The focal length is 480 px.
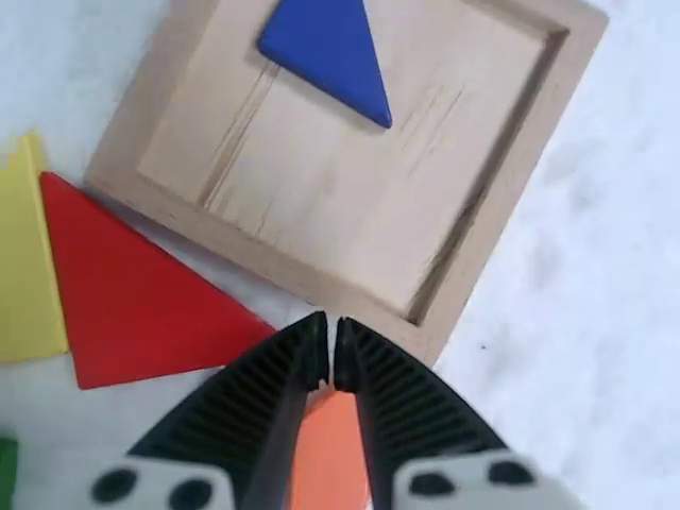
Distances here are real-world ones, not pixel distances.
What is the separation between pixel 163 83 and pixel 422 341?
115 millimetres

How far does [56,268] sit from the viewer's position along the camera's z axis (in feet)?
0.491

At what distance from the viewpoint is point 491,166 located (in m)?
0.154

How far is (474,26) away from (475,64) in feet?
0.039

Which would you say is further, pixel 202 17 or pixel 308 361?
pixel 202 17

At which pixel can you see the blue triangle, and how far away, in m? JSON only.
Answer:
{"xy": [330, 48], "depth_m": 0.149}

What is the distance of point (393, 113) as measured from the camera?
0.152 m

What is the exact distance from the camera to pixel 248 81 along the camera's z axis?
14.9cm

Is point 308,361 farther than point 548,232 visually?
No

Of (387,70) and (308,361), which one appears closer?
(308,361)

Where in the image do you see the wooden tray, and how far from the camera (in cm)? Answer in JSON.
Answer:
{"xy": [499, 223], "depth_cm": 15.5}

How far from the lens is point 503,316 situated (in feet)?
0.515

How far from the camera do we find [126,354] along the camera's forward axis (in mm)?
151

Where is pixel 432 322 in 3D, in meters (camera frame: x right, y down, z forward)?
(0.026, 0.022, 0.154)

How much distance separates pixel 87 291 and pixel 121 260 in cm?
1.4

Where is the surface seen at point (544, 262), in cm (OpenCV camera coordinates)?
(6.3, 0.2, 15.7)

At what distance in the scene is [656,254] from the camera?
15.8 centimetres

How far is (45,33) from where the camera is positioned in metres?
0.146

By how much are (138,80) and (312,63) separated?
0.177 ft
